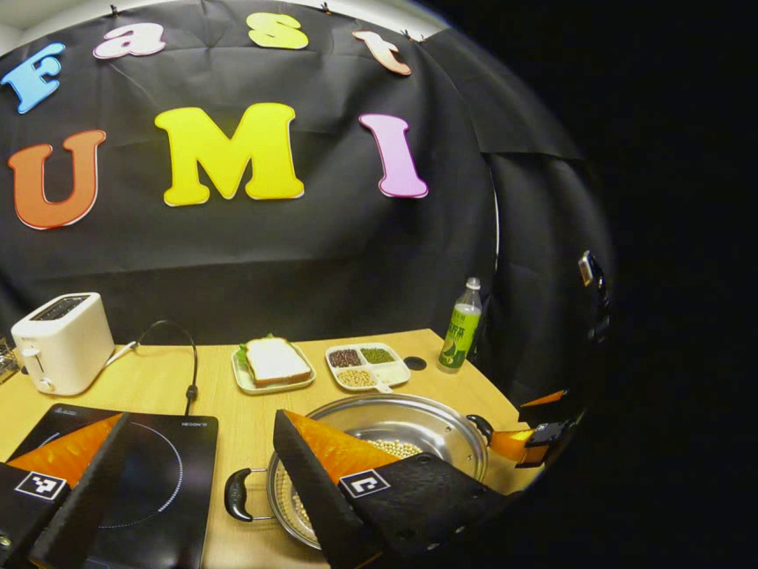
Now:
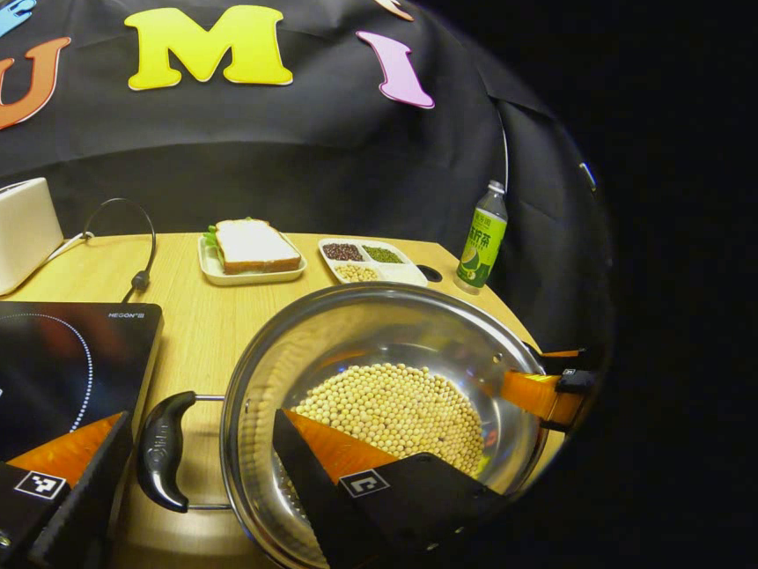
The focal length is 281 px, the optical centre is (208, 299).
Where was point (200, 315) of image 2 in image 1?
[239, 418]
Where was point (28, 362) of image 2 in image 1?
[130, 458]
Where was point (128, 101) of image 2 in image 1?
[164, 216]
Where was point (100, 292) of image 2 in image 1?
[160, 400]
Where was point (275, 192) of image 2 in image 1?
[291, 304]
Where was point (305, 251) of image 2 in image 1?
[314, 361]
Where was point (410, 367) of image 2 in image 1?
[395, 444]
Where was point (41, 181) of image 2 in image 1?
[97, 298]
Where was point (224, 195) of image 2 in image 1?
[248, 310]
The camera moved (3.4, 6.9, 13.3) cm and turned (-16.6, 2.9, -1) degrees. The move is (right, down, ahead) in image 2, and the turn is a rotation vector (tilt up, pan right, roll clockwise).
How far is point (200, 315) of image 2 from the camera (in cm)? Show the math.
In image 1: (239, 418)
Lens distortion: too large to triangulate
Estimated depth ≈ 31.1 cm
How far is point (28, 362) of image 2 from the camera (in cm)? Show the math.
In image 1: (130, 458)
Lens distortion: too large to triangulate
Estimated depth ≈ 18.9 cm
